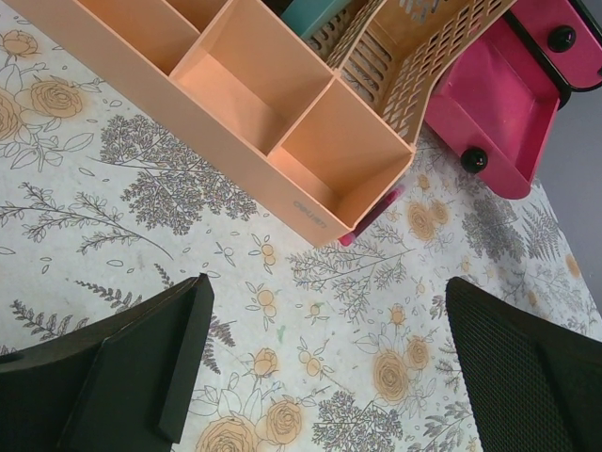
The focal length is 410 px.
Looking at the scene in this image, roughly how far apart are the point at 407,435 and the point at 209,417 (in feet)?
0.546

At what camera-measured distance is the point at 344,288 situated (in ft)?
1.094

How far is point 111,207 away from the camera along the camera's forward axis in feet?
0.836

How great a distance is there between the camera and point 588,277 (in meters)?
0.647

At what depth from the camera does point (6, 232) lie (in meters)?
0.221

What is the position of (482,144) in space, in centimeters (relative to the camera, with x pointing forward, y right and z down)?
(44.1, 20.4, -9.2)

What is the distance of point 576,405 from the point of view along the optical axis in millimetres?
65

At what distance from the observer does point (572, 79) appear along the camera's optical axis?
1.651 ft

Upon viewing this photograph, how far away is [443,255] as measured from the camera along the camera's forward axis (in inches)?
16.86

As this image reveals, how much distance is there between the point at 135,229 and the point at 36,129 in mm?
79

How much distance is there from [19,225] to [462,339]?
0.227 m

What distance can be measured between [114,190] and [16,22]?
122 millimetres

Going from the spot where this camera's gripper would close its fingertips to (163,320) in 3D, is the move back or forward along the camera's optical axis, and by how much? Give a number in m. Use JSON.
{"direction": "back", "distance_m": 0.039}

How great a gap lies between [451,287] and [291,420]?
17.9 cm

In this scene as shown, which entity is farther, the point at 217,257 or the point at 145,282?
the point at 217,257

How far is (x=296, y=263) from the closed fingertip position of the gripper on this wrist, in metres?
0.168

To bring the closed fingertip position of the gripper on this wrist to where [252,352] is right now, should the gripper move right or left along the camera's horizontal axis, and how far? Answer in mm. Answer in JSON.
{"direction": "left", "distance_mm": 41}

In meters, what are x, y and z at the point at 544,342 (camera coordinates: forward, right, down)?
(0.080, 0.051, 0.024)

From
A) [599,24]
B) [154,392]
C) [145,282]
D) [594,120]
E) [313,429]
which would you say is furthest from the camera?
[594,120]

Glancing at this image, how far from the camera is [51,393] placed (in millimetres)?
68

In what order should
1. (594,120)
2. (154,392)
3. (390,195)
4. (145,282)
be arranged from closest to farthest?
(154,392) → (145,282) → (390,195) → (594,120)

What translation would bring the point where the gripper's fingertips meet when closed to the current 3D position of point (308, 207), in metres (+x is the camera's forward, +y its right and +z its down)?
(0.151, -0.004, -0.034)

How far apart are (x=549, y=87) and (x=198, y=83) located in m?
0.487

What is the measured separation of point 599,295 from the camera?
0.654 meters

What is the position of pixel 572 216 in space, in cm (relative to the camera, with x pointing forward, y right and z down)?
(67.5, 48.0, -1.7)

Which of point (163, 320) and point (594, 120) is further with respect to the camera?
point (594, 120)

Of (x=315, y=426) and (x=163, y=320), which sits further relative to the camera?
(x=315, y=426)
